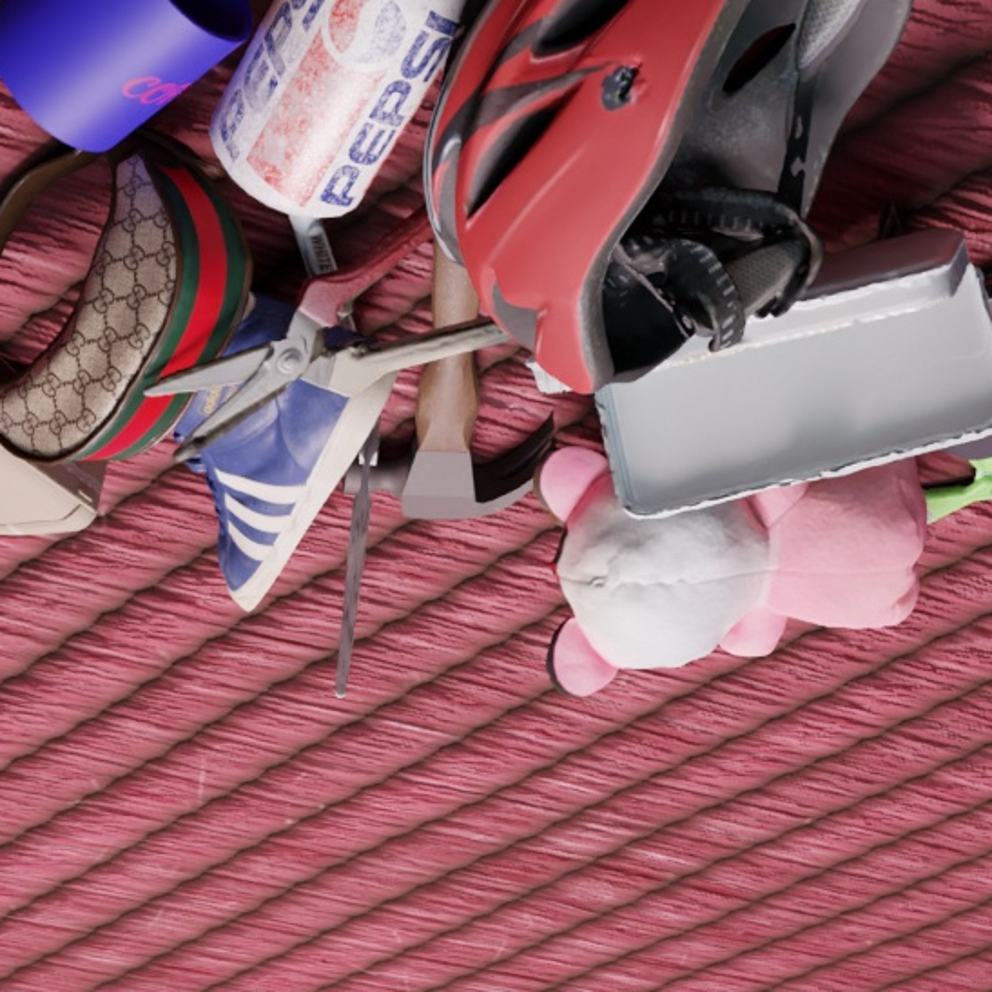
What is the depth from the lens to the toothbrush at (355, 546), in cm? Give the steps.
Opposite edges: (373, 429), (337, 697)
Physical span across the line of sight ≈ 13.4 cm
Span in pixels = √((373 - 337)² + (697 - 429)²) = 270 px
Focal length ≈ 1660 px
Distance from the camera = focal length × physical span / span in pixels = 1660 × 13.4 / 270 = 82.4 cm
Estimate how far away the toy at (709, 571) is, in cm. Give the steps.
Opposite edges: (555, 571), (923, 548)
Physical span across the line of sight ≈ 20.1 cm
Span in pixels = √((923 - 555)² + (571 - 548)²) = 369 px
Distance from the camera = focal length × physical span / span in pixels = 1660 × 20.1 / 369 = 90.4 cm
